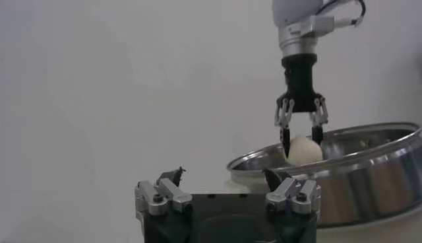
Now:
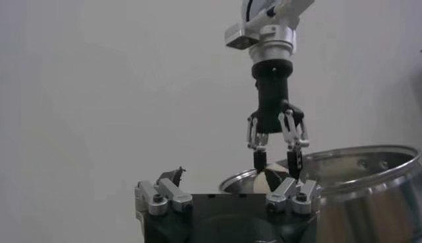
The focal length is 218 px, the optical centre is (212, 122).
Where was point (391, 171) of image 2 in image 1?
[392, 143]
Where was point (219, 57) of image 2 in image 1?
[223, 42]
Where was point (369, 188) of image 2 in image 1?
[371, 160]
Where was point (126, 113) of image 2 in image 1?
[133, 100]
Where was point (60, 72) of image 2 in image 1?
[68, 62]
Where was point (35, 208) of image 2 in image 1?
[52, 192]
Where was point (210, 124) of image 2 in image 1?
[215, 109]
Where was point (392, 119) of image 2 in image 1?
[397, 100]
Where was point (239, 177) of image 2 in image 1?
[245, 158]
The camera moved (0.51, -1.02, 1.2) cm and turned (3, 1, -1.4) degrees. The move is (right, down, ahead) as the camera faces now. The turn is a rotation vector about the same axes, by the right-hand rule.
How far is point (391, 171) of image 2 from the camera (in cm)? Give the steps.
In image 1: (392, 143)
Lens distortion: small
Without the rotation = (392, 143) rotated by (-3, -1, 1.4) degrees = (386, 159)
Shift in y = 159 - 171 = -12 px
Pixels from centre = 159 - 122 = 37 px
Depth = (focal length × move down - pixels from centre × move ahead) / shift = (218 × (-1.02) - 37 × 1.2) / (-12) = (-222.36 - 44.4) / (-12) = -266.76 / (-12) = 22.2 cm
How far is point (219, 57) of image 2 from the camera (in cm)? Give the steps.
In image 1: (223, 42)
Lens distortion: small
Without the rotation = (223, 42) rotated by (-3, -1, 1.4) degrees = (221, 55)
Shift in x = 221 - 219 = 2 px, too small to triangulate
Depth by eye ≈ 64.2 cm
